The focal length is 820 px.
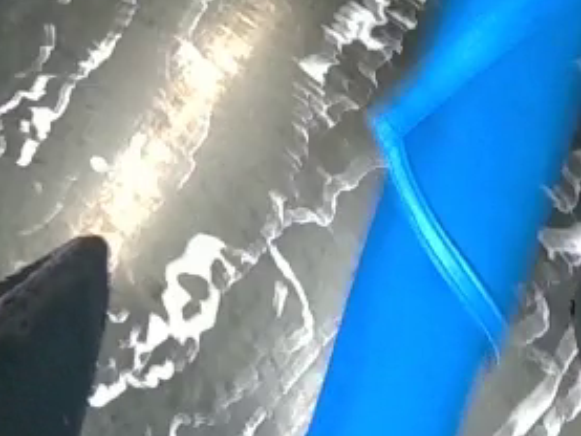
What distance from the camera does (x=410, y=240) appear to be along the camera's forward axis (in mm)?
270

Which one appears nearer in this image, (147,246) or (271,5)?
(271,5)

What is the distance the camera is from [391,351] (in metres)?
0.277

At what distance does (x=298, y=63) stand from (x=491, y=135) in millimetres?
86

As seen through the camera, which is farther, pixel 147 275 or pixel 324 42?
pixel 147 275

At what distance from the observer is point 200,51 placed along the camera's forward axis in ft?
1.043

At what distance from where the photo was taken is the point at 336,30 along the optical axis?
30.3 cm

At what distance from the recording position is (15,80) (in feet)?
1.117

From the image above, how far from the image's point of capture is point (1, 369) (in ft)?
0.357

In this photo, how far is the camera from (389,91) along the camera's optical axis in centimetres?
30.1

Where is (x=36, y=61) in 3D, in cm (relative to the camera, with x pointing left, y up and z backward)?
(10.3, 6.4, -33.7)

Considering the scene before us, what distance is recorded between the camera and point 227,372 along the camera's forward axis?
337 millimetres

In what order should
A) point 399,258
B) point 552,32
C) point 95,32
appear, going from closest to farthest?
point 552,32, point 399,258, point 95,32

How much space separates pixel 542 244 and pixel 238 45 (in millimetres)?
136

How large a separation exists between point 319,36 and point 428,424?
14.4 cm

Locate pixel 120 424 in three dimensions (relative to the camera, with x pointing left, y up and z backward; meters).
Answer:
(0.070, -0.085, -0.353)

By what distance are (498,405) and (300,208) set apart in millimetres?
105

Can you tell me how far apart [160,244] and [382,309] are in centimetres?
10.3

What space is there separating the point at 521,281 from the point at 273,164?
0.103m

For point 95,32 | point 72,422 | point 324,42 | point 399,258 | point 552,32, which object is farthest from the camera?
point 95,32

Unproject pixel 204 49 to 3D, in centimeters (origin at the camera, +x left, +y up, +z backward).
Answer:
(3.3, 6.6, -31.7)

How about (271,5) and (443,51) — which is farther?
(271,5)

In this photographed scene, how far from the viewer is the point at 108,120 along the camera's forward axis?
33.3 cm
